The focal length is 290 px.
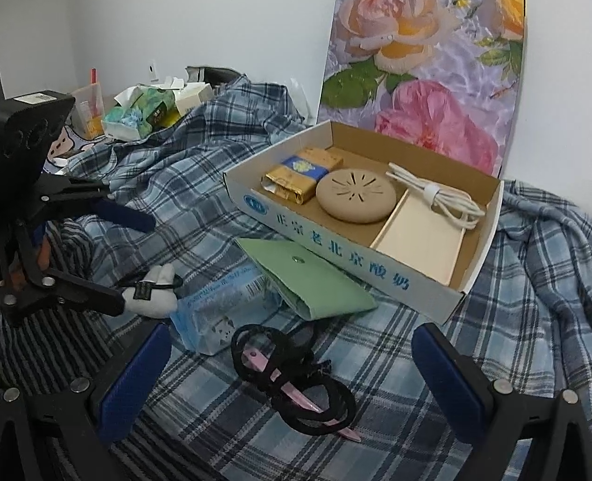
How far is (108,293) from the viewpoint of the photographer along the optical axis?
139 millimetres

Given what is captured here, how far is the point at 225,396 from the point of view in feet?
0.502

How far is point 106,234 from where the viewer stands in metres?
0.271

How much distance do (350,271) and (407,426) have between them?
4.89 inches

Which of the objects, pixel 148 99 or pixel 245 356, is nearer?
pixel 245 356

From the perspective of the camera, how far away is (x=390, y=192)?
27.4 cm

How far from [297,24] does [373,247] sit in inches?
19.36

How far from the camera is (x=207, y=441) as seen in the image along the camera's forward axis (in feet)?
0.423

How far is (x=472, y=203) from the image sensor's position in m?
0.241

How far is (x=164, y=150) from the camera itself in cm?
39.7

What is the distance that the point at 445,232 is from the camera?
0.247 m

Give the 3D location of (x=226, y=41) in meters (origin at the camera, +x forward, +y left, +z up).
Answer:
(0.589, 0.173, 0.508)

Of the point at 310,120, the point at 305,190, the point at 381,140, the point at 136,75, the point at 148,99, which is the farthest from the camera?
the point at 136,75

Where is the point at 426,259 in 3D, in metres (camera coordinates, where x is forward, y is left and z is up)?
(0.225, -0.111, -0.016)

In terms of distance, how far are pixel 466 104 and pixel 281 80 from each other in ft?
1.366

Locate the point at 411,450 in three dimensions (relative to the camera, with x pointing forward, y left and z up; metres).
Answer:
(0.118, -0.064, -0.115)

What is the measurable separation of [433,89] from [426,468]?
392 millimetres

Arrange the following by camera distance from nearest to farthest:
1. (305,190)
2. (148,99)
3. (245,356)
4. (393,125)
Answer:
(245,356), (305,190), (393,125), (148,99)

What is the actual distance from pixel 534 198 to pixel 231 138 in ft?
1.545

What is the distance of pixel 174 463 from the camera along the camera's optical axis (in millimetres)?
109

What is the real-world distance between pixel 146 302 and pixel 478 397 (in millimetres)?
199

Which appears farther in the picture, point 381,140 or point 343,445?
point 381,140

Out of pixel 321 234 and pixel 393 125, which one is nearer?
pixel 321 234
